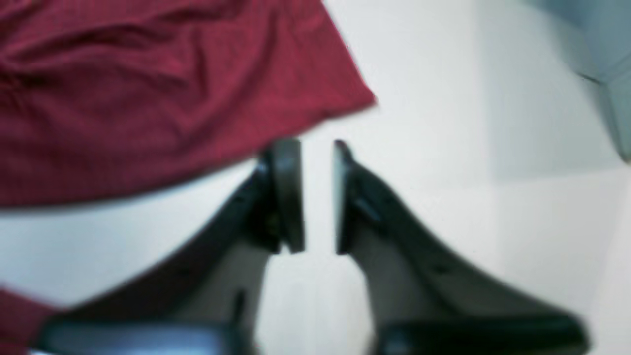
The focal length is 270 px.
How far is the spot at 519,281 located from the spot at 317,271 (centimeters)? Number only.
17.3
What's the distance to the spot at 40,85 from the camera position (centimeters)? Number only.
20.6
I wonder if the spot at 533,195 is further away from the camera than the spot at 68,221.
Yes
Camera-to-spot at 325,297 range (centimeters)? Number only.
19.3
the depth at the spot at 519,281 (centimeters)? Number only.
22.4
